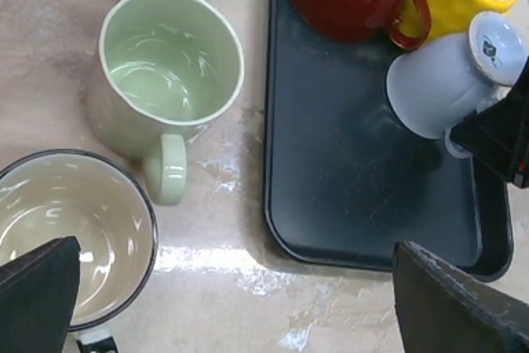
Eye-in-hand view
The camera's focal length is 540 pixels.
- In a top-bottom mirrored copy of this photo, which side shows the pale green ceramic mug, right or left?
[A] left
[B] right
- [A]
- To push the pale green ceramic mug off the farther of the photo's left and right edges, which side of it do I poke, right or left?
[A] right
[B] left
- [B]
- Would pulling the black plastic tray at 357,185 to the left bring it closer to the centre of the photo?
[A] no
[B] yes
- [B]
